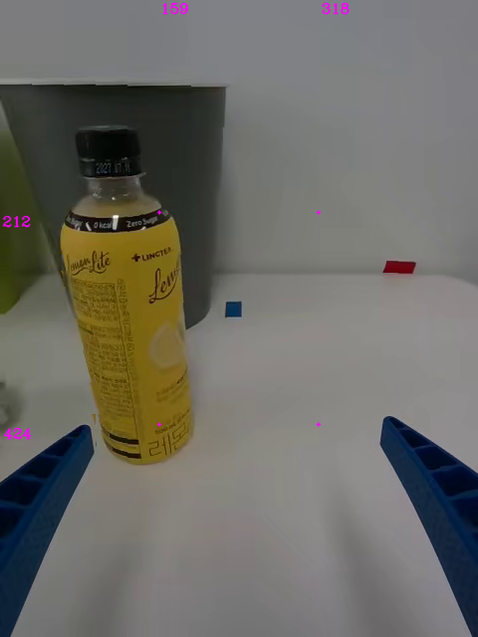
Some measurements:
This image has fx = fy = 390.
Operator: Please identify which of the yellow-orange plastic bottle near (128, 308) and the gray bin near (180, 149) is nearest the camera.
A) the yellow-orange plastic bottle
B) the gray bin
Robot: A)
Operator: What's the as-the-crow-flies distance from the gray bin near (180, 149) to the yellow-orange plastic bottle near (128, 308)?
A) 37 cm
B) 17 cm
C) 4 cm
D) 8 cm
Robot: B)
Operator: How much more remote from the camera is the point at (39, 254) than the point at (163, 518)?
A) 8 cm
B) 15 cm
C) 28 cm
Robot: C)
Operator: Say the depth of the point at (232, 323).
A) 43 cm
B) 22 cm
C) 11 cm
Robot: A)
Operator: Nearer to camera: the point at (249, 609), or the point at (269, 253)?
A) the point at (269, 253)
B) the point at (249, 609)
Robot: B)
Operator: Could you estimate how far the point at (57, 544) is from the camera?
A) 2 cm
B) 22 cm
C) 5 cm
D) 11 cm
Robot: B)
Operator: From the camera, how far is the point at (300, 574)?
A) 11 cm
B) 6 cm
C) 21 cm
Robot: C)
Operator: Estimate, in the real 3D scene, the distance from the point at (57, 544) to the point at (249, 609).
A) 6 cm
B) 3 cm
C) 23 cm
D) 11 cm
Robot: D)
